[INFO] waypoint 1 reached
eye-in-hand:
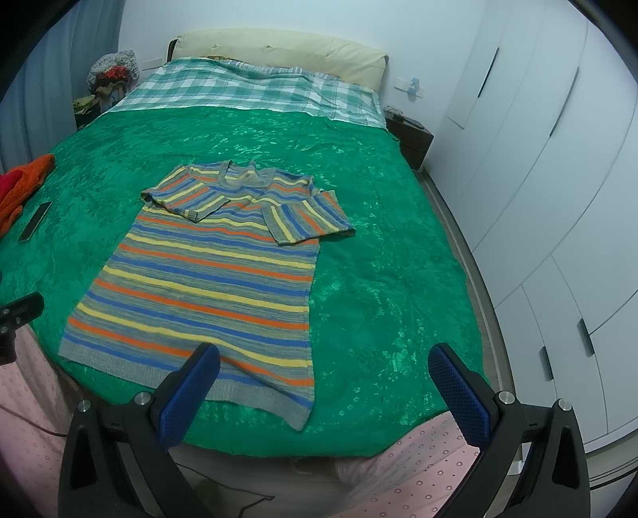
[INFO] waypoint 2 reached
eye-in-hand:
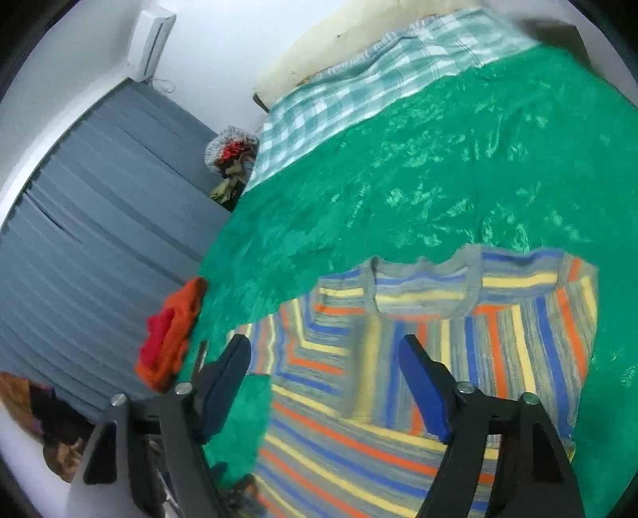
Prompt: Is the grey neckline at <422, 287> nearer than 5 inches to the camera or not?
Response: Nope

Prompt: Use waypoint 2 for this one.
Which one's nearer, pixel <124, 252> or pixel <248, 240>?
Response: Pixel <248, 240>, by the look of it.

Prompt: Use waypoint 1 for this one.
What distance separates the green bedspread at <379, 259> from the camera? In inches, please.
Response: I'd say 17.9 inches.

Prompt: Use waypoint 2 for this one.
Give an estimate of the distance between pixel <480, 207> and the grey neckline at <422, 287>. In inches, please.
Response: About 5.3 inches, straight-line.

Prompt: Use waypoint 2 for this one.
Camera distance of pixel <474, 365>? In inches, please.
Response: Its depth is about 7.2 inches.

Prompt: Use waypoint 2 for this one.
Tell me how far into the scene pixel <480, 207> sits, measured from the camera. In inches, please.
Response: The camera is 10.4 inches from pixel <480, 207>.

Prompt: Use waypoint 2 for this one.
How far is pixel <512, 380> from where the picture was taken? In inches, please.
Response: About 5.9 inches from the camera.

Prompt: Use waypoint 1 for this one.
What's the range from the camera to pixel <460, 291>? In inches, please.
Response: Estimated at 17.9 inches.

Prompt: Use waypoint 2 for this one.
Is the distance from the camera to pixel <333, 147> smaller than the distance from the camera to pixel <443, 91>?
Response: Nope

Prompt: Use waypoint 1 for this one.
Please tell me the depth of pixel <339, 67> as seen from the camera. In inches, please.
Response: Its depth is about 51.1 inches.

